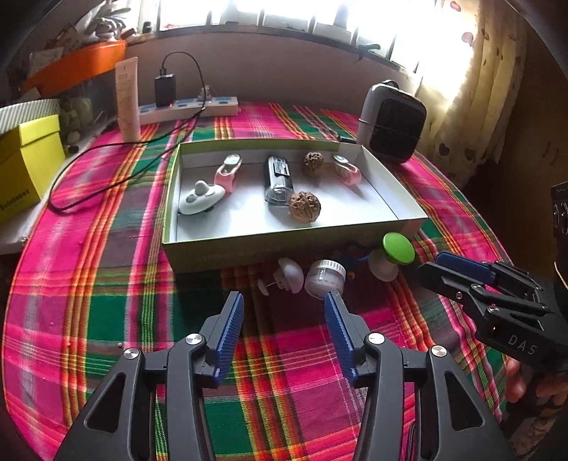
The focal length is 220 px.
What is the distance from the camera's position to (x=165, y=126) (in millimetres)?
319

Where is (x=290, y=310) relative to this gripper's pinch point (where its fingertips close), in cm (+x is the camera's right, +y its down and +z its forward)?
(0.5, 1.4, 1.7)

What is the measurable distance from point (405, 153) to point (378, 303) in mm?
295

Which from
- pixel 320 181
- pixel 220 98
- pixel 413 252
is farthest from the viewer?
pixel 220 98

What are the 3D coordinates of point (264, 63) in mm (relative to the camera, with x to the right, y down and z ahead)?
(-51, -469, 436)

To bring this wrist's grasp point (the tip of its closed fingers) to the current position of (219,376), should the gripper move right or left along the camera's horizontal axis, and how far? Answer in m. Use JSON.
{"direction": "left", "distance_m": 0.023}

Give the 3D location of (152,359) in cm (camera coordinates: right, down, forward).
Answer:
(-5.1, 4.6, 6.5)

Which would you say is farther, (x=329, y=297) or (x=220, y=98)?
(x=220, y=98)

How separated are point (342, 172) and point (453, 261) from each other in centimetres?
16.7

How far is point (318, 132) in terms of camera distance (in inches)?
14.77

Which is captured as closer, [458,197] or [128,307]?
[128,307]

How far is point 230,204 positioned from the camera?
0.662ft

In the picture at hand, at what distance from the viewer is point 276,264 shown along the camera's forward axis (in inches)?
6.61

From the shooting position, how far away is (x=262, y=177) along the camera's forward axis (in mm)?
239

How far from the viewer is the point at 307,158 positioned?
23.9 centimetres

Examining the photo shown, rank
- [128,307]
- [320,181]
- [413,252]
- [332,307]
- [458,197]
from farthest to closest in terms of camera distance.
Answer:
[458,197]
[320,181]
[413,252]
[128,307]
[332,307]

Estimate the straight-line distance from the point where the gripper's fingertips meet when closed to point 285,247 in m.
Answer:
0.040

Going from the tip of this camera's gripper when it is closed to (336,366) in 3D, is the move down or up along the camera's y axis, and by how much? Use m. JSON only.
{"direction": "down", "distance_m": 0.048}

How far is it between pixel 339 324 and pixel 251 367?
68mm

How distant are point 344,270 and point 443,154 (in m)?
0.800

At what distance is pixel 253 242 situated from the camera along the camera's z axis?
0.142 metres

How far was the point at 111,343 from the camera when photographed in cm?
10.3

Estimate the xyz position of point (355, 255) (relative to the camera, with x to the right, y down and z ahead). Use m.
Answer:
(0.056, 0.011, 0.165)

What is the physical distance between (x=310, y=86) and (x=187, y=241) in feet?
1.970

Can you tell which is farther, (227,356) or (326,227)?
(326,227)

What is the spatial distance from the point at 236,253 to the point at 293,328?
6.4cm

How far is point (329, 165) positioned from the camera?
281 millimetres
